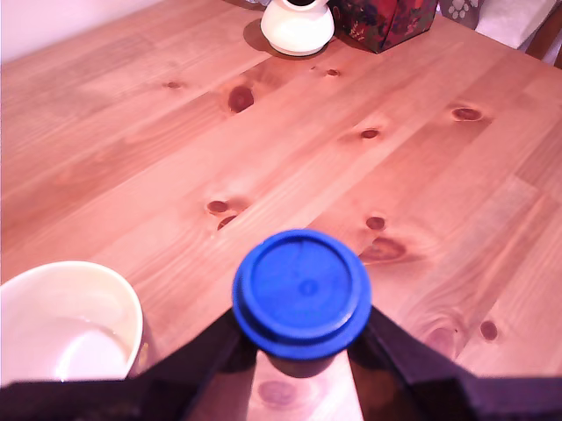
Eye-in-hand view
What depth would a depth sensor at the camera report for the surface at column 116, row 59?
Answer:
Its depth is about 44.0 cm.
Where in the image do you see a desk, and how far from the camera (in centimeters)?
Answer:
column 421, row 175, 35.3 cm
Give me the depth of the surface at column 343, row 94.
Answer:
The camera is 42.1 cm from the surface at column 343, row 94.
